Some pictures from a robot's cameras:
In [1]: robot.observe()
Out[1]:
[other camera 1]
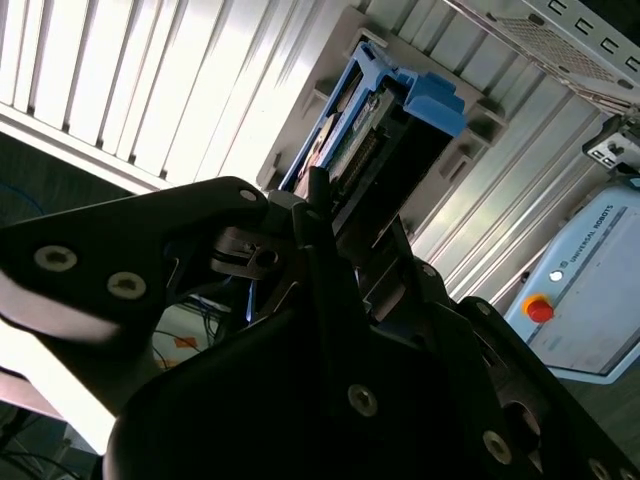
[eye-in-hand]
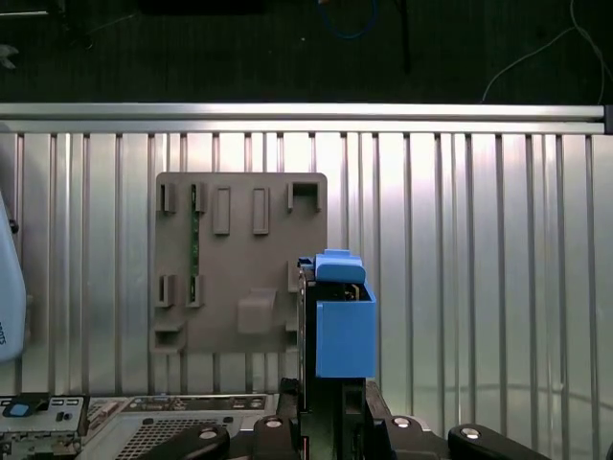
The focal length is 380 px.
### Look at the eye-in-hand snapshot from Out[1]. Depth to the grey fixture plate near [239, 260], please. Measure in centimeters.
Around 45.5 centimeters.

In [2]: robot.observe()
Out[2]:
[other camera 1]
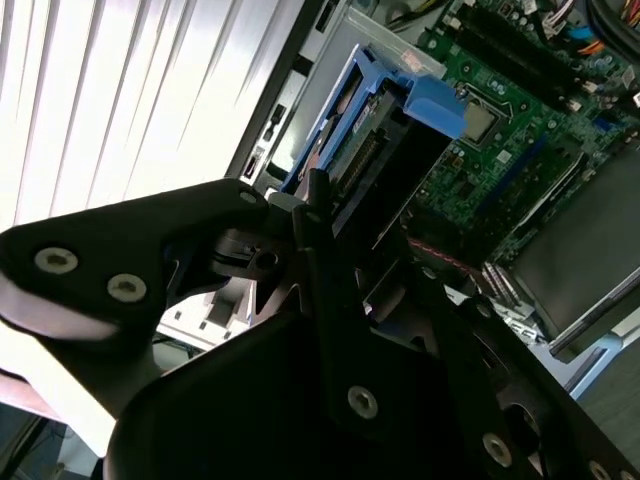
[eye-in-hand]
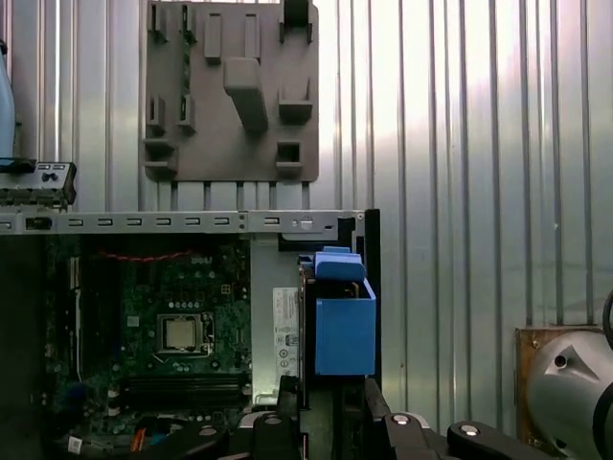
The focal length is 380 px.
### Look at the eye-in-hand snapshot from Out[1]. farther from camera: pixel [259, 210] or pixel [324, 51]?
Pixel [324, 51].

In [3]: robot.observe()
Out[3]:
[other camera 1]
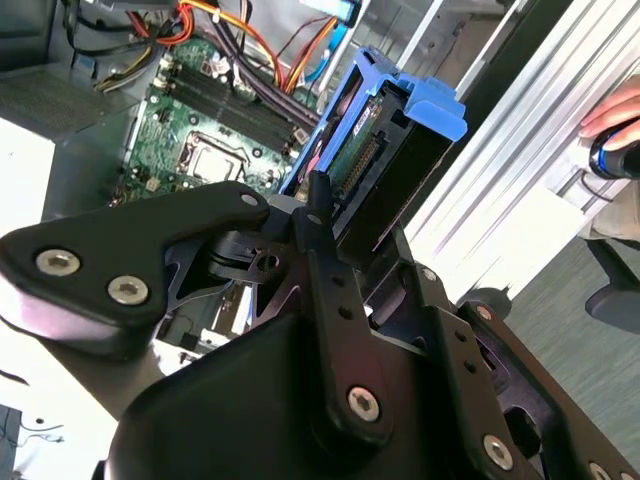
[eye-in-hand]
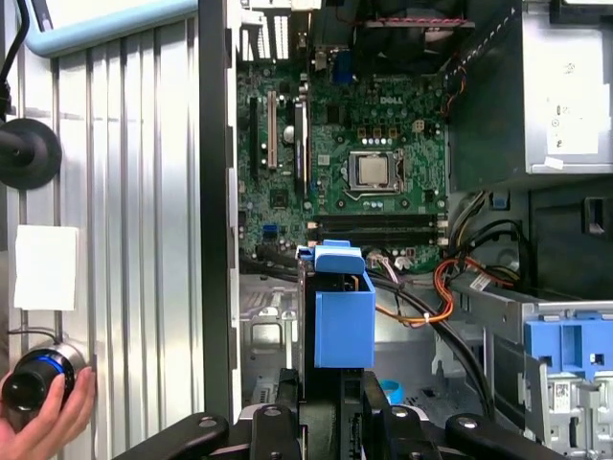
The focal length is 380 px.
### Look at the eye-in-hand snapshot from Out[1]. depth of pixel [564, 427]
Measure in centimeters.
Around 47.7 centimeters.

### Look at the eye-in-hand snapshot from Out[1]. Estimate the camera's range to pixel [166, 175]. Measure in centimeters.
Around 45.3 centimeters.

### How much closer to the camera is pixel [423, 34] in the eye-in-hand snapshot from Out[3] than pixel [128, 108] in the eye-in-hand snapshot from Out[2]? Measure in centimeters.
13.5 centimeters.

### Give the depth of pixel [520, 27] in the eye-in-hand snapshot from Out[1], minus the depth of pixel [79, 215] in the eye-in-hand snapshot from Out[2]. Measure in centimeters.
104.6 centimeters.

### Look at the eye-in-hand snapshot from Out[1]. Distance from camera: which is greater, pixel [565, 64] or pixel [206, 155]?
Pixel [565, 64].

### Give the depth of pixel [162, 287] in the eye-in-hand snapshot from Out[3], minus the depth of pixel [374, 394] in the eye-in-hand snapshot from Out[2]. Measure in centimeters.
32.1 centimeters.

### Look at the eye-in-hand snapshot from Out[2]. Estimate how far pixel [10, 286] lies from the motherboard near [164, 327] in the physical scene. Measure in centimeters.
Around 15.7 centimeters.

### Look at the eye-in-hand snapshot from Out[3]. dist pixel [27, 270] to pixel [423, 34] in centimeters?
Around 49.2 centimeters.

